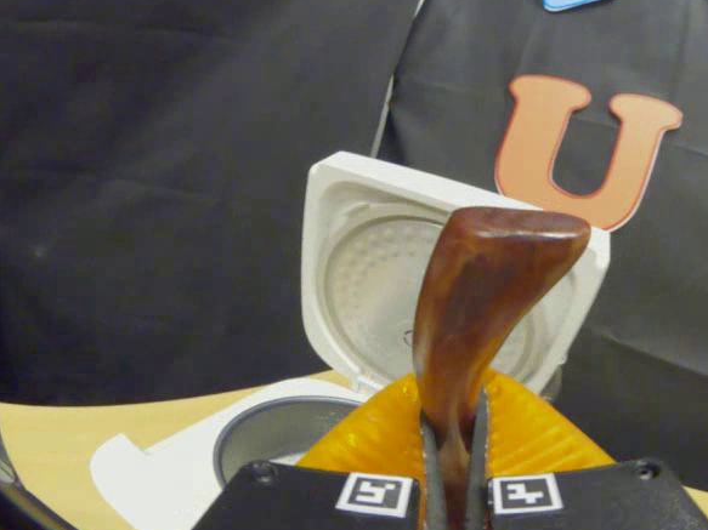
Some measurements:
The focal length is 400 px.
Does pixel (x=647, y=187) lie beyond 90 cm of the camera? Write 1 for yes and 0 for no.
0
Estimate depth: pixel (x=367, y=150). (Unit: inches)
Roughly 36.6 in.
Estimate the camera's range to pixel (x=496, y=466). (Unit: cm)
Roughly 8.0 cm.
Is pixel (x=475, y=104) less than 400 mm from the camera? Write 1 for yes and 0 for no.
0
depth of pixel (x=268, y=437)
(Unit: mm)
Roughly 345 mm.
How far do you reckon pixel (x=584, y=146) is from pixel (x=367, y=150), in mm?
Roughly 530 mm.
